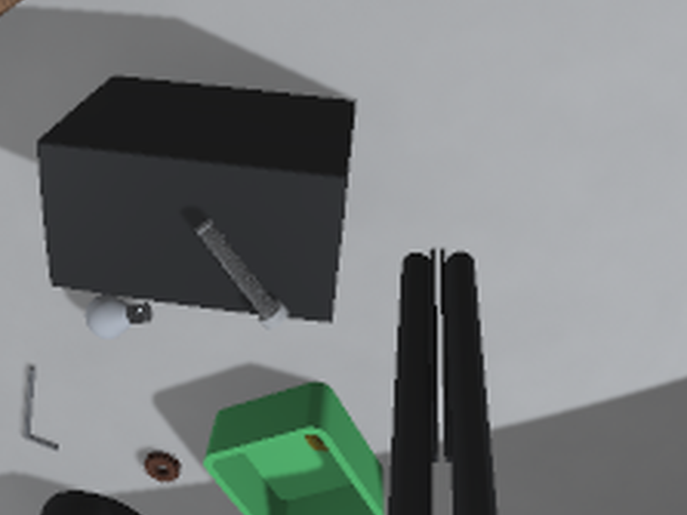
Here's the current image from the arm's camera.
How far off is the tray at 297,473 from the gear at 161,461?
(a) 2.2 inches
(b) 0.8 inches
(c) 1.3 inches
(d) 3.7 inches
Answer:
(d) 3.7 inches
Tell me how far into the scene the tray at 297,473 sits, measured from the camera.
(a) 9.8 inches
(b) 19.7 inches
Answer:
(b) 19.7 inches
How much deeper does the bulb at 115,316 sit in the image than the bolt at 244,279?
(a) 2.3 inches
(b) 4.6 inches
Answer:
(b) 4.6 inches
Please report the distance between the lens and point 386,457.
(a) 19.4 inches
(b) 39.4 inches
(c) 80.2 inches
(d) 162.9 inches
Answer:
(a) 19.4 inches
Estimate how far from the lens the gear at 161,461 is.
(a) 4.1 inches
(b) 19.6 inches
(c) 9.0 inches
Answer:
(b) 19.6 inches
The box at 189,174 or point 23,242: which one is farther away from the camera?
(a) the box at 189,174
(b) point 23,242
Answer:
(b) point 23,242
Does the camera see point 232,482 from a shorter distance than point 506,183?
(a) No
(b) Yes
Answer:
(a) No
